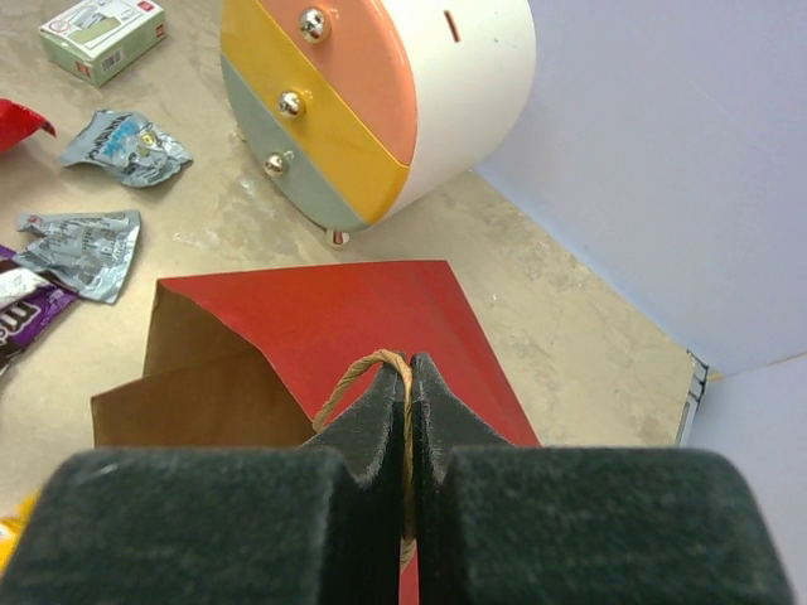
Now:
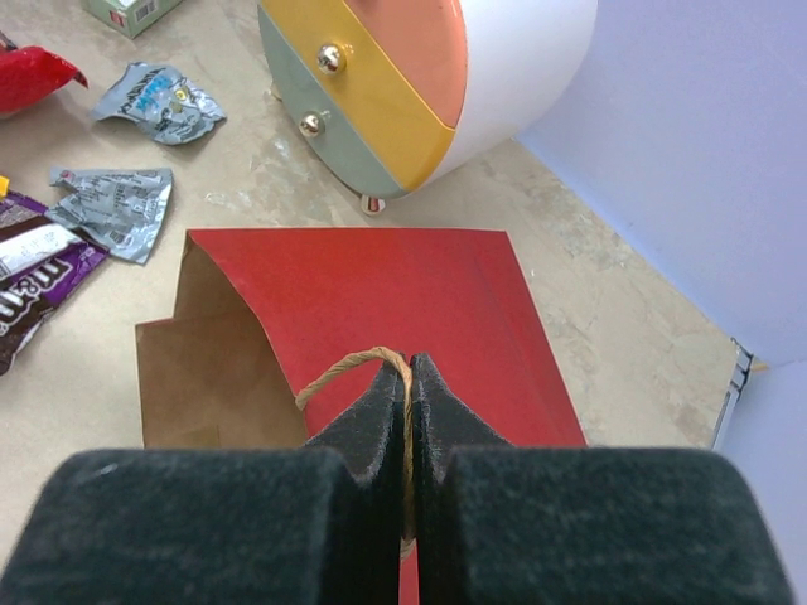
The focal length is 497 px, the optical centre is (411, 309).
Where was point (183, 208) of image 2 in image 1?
[152, 248]
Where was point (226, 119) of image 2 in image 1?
[192, 161]
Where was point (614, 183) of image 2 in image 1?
[568, 209]
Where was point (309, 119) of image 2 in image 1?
[273, 159]
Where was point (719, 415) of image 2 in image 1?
[679, 425]
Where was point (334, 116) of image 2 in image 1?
[297, 156]
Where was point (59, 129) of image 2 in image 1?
[27, 176]
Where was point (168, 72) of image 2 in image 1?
[134, 118]
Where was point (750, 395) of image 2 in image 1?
[708, 404]
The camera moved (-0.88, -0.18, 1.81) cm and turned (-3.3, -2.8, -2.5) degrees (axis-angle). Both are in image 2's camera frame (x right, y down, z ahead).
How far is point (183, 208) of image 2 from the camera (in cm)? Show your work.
Same point in image 1: (152, 248)
Lens distortion: small
Without the rotation = (152, 248) rotated by (3.3, 2.8, 2.5) degrees = (183, 210)
Shift in y = 210 - 208 = 2 px, too small to triangulate
Estimated depth ≈ 43.6 cm
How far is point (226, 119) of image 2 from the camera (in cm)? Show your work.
Same point in image 1: (192, 161)
Lens distortion: small
Without the rotation = (192, 161) rotated by (3.3, 2.8, 2.5) degrees = (224, 124)
Shift in y = 124 - 119 = 5 px, too small to triangulate
Estimated depth ≈ 48.2 cm
